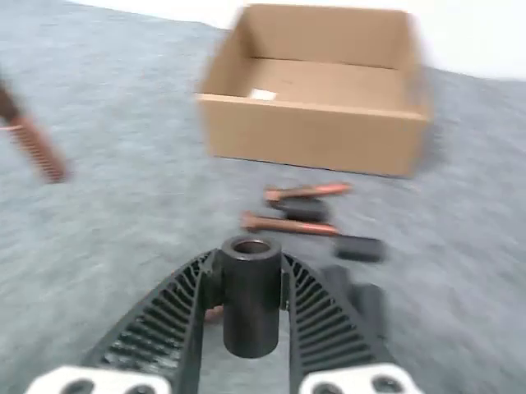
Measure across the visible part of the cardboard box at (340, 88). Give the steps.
Actual size ≈ 19.9 cm
Endpoints: (205, 77), (425, 95)
Size in pixels = √((425 − 205)² + (95 − 77)²) = 221 px
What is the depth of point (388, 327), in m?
0.253
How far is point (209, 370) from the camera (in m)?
0.238
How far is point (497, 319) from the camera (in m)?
0.254
